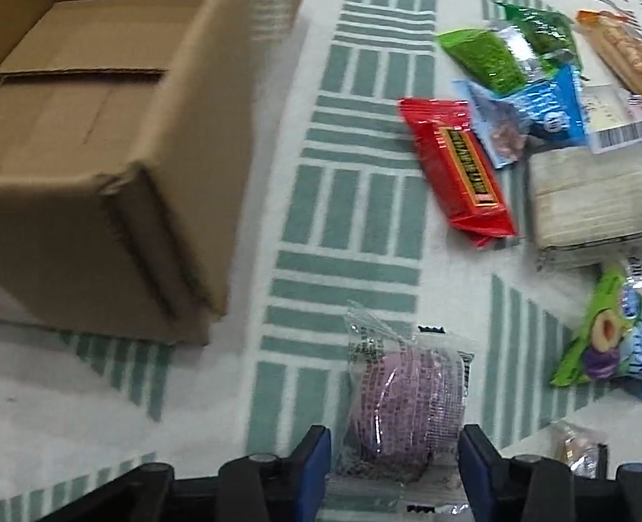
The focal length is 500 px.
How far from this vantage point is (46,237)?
0.08 m

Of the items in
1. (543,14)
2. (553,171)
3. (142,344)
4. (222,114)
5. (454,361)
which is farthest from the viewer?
(543,14)

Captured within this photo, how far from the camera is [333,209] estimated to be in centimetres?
19.2

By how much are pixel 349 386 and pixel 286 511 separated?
2.97 inches

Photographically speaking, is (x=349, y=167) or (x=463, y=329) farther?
(x=349, y=167)

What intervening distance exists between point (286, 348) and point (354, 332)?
0.94 inches

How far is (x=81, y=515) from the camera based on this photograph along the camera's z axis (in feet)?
0.24

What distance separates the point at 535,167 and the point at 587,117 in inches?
1.69

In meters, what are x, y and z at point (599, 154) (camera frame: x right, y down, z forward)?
(0.108, -0.045, 0.171)

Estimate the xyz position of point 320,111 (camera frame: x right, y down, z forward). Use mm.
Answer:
(-2, -67, 214)

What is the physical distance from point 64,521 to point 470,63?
24.6cm

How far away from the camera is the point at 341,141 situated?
0.21 meters

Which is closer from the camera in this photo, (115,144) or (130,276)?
(130,276)

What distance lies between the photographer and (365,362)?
153 millimetres

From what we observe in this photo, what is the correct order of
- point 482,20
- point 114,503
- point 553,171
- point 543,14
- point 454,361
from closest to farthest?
point 114,503 → point 454,361 → point 553,171 → point 543,14 → point 482,20

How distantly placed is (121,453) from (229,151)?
0.332 feet

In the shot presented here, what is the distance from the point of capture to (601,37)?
262 mm

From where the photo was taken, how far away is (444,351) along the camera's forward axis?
0.14 metres

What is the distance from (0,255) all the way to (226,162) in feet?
0.21

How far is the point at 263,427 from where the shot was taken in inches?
6.12

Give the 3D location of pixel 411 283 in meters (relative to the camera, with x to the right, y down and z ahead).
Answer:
(0.033, 0.008, 0.180)

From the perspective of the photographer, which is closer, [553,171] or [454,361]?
[454,361]

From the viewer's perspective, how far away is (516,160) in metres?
0.20
